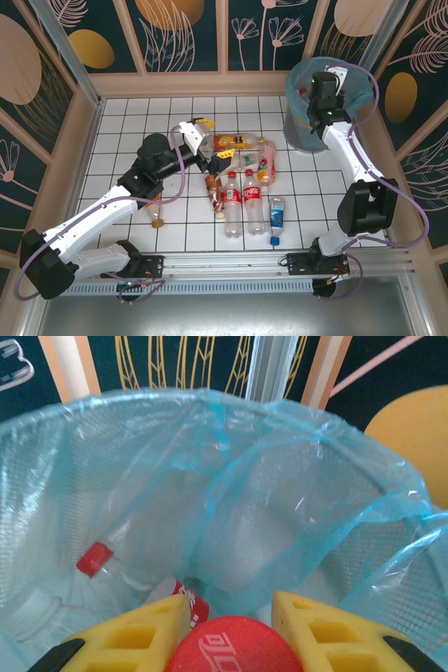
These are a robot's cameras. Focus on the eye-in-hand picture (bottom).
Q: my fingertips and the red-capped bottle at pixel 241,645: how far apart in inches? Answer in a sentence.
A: The straight-line distance between the gripper tips and the red-capped bottle at pixel 241,645 is 1.2 inches.
